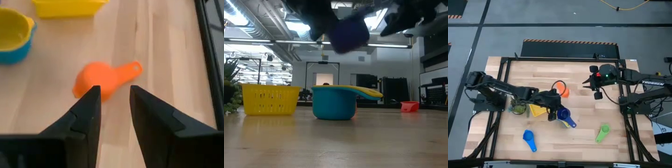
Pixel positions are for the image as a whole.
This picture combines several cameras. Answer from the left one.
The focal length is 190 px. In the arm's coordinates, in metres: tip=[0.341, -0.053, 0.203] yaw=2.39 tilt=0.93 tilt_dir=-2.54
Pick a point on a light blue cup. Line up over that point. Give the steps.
Light blue cup: pixel (5, 38)
Where the gripper would land: (66, 144)
Gap right in the picture: about -0.126 m
Gap up in the picture: about 0.167 m
Picture right, in the arm's axes = (cos(yaw), sin(yaw)) = (cos(2.39), sin(2.39)) = (-0.731, 0.683)
Picture up, in the arm's axes = (-sin(yaw), cos(yaw)) = (-0.683, -0.731)
Move = gap right * picture right + gap up * picture up = -0.126 * (-0.731, 0.683) + 0.167 * (-0.683, -0.731) = (-0.022, -0.208) m
Goal = tip + move = (0.341, -0.053) + (-0.022, -0.208) = (0.319, -0.261) m
Length of the move = sqrt((-0.022)^2 + (-0.208)^2) = 0.209 m
Lined up before the move (within 0.02 m)? 0.209 >= 0.02, so no
